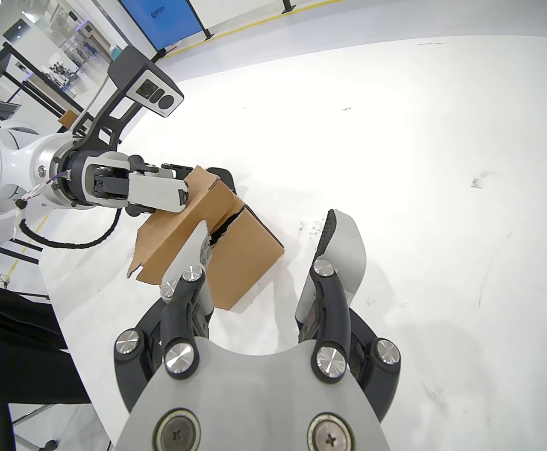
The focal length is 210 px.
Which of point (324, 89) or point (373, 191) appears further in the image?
point (324, 89)

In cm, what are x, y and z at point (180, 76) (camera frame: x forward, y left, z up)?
(262.1, 109.2, 190.7)

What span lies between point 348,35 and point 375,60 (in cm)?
186.1

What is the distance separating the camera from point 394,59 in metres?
0.250

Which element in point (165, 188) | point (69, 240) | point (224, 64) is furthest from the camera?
point (224, 64)

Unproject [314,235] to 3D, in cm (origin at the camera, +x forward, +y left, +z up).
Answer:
(19.2, -4.7, -1.4)

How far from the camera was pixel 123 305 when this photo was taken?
26.4 centimetres

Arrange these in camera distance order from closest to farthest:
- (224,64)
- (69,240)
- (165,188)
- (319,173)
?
(165,188)
(319,173)
(69,240)
(224,64)

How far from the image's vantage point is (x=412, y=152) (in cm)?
18.6

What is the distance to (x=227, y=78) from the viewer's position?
434mm

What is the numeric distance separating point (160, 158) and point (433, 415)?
0.482 m

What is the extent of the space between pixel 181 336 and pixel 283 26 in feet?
9.631

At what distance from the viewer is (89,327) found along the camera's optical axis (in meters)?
0.275

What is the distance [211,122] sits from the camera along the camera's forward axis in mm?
376

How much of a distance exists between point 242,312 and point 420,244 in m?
0.159

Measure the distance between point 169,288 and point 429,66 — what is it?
347 mm

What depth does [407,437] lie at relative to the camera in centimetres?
10.7

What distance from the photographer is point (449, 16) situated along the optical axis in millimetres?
1173

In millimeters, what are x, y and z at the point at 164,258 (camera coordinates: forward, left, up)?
(141, 68, -26)

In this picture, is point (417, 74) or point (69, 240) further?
point (69, 240)

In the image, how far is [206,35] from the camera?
2842 mm

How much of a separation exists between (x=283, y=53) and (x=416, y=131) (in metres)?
2.152

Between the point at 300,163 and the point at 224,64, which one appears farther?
the point at 224,64
